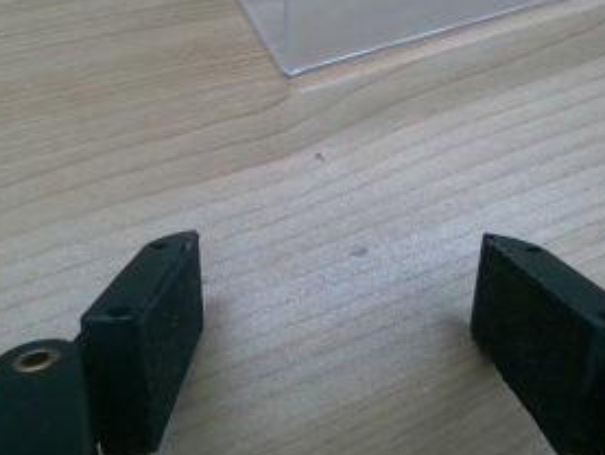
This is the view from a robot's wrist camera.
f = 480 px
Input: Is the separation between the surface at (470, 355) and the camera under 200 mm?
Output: yes
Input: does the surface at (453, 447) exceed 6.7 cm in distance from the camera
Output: yes
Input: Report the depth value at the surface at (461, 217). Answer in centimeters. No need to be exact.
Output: 15 cm
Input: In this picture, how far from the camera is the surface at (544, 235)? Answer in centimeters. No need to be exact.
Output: 15 cm
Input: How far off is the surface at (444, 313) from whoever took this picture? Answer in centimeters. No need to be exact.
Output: 14 cm
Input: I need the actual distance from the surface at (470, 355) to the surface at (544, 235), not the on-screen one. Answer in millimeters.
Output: 49 mm
